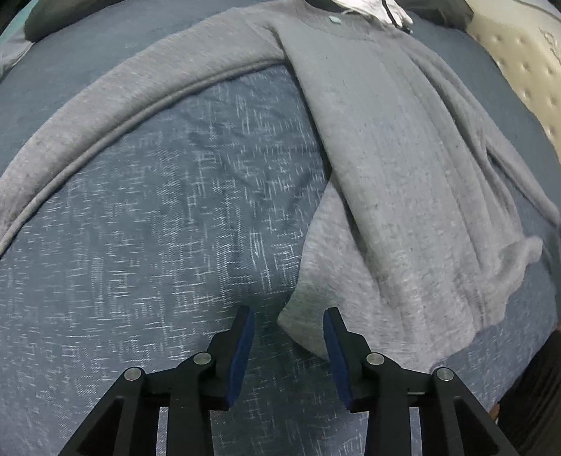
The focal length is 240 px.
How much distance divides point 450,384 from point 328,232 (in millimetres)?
149

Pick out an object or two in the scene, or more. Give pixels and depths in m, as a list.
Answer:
- sweater (396,170): 0.230 m
- bedsheet (139,256): 0.165 m

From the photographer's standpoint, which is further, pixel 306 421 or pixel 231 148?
pixel 231 148

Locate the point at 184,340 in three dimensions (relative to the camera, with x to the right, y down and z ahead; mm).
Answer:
(-68, 77, 146)

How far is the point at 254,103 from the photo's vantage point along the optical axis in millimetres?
238

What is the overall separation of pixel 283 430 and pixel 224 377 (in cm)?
11.6

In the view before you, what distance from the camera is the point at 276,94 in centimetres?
24.7

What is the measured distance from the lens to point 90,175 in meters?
0.179

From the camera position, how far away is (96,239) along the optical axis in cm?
16.1

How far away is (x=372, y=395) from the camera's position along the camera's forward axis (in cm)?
6.1

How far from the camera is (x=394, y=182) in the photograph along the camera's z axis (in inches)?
8.78

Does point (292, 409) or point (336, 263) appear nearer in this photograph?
point (292, 409)

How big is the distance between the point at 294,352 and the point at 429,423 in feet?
0.392

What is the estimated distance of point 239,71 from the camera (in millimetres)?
242

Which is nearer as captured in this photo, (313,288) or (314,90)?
(313,288)

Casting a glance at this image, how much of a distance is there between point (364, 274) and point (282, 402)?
0.121m

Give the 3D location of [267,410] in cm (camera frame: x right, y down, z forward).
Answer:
(-1.1, 12.9, 13.7)

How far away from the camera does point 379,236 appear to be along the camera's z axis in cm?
19.0
